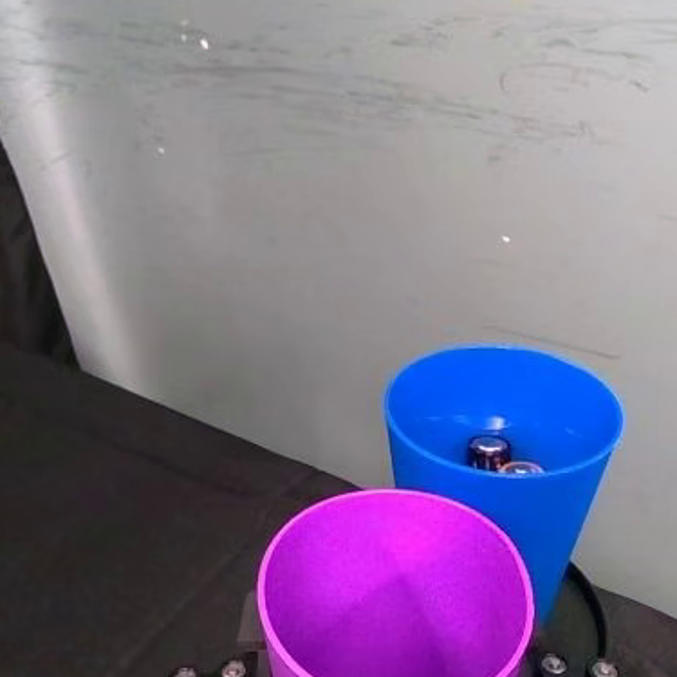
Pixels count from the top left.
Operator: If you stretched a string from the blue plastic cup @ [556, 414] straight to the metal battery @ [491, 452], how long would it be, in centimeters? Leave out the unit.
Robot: 2.3
